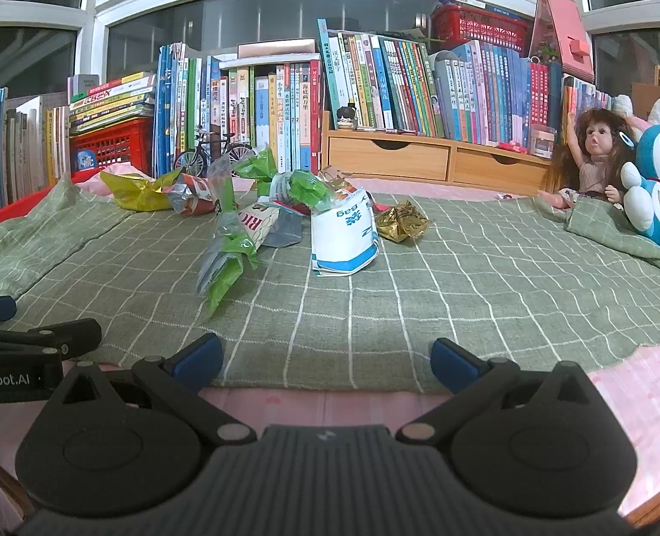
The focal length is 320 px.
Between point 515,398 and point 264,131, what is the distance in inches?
24.84

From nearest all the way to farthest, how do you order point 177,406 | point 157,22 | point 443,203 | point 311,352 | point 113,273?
point 177,406 → point 311,352 → point 113,273 → point 443,203 → point 157,22

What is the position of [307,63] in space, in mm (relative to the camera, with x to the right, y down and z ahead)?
(-42, -394, 517)

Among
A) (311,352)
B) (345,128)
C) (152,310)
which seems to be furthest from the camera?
(345,128)

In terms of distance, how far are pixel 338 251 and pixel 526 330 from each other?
0.15 metres

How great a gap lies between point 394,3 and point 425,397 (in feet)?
3.10

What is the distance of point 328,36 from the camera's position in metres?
0.50

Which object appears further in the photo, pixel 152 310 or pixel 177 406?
pixel 152 310

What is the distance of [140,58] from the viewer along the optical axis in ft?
2.32

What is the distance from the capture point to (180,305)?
0.589 ft

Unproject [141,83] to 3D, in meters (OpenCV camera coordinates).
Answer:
(-0.386, -0.378, 0.483)

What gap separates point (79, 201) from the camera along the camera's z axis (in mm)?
371

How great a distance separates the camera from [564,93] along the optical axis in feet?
1.50

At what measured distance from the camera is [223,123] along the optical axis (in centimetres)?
56.5

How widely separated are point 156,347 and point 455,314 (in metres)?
0.17

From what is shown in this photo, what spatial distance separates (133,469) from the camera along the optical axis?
39 millimetres

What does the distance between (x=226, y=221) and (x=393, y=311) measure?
13.8 centimetres

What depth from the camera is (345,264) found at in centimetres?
23.1

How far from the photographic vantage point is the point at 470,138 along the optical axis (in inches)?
21.54

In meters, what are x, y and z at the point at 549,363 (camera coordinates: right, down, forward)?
(0.119, 0.052, 0.136)

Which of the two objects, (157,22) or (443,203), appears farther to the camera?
(157,22)

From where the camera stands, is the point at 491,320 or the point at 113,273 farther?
the point at 113,273

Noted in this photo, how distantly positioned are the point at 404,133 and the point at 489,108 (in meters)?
0.20
